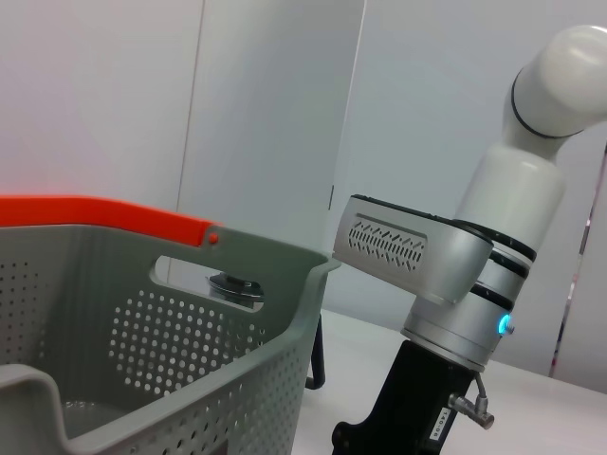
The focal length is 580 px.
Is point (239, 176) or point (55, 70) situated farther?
point (239, 176)

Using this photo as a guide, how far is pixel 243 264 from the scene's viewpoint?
464 millimetres

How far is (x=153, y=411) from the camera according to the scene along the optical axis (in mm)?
230

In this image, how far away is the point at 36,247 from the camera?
0.466m

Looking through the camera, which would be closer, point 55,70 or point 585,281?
point 55,70

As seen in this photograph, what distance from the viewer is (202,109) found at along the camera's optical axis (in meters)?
0.637

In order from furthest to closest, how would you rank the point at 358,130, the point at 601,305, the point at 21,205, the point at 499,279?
the point at 358,130
the point at 601,305
the point at 21,205
the point at 499,279

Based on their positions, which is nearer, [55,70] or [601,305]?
[55,70]

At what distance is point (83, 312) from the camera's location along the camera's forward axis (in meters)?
0.505

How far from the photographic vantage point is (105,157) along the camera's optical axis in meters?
0.530

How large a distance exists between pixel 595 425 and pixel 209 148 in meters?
0.548

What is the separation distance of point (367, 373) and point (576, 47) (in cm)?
45.7

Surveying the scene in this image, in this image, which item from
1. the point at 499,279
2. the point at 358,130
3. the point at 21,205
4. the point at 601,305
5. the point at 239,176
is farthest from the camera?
the point at 358,130

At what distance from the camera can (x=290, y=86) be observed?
2.594ft

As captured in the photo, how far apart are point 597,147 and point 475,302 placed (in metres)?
0.584

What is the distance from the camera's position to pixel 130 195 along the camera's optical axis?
568mm

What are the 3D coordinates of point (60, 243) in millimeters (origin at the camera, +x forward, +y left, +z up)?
(484, 197, -10)

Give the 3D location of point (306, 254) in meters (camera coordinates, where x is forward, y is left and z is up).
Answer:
(0.436, -0.007, -0.018)

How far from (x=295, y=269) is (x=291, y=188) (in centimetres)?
42.2

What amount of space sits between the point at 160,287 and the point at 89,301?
0.065 meters

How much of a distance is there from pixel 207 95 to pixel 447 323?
0.392 metres

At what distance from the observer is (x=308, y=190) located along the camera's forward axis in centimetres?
90.4

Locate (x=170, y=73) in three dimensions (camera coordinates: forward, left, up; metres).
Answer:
(0.581, 0.127, 0.158)
